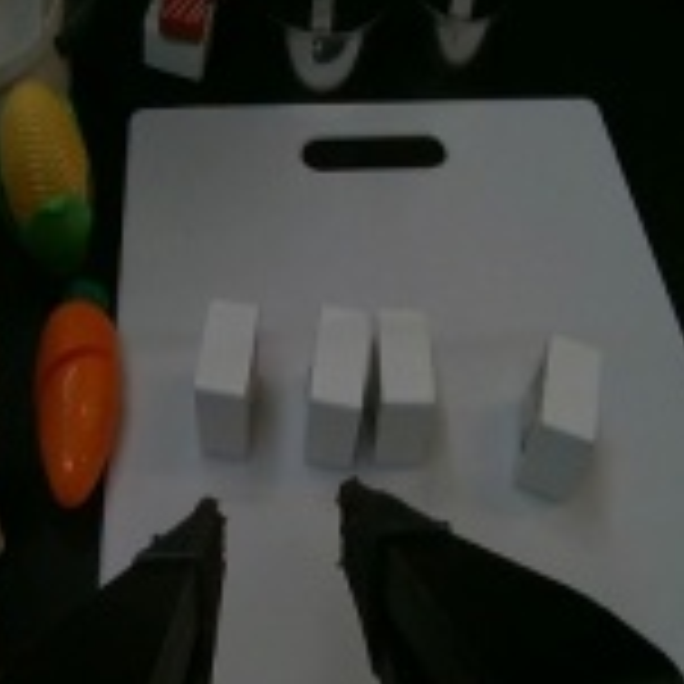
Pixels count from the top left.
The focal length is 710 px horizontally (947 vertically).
cutting board position in the image: (523, 278)
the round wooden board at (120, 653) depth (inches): not in the image
Euclidean pixel (378, 156)–pixel (437, 110) (inches): 2
pixel (156, 364) observed depth (inches): 14
